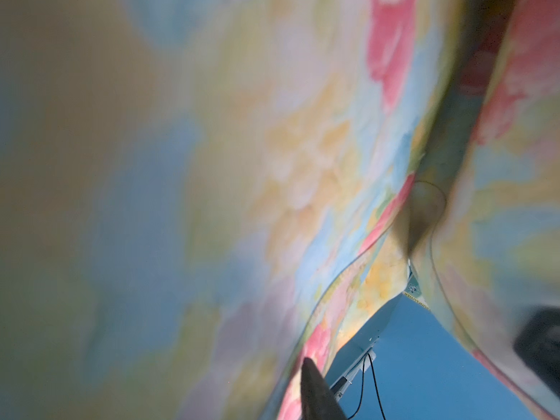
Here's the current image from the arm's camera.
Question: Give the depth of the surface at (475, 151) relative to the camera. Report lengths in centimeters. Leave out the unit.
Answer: 8.9

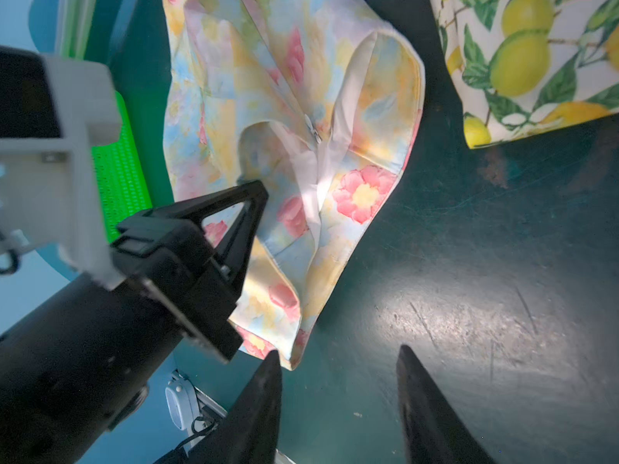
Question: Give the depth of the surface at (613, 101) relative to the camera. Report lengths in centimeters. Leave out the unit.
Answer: 8.8

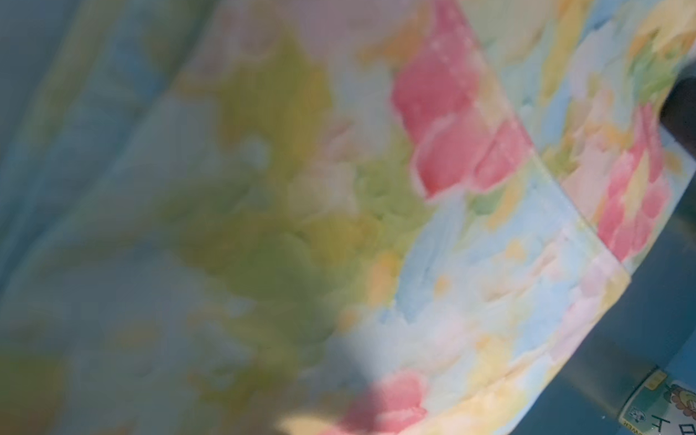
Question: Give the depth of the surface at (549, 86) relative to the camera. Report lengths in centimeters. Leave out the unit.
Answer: 8.3

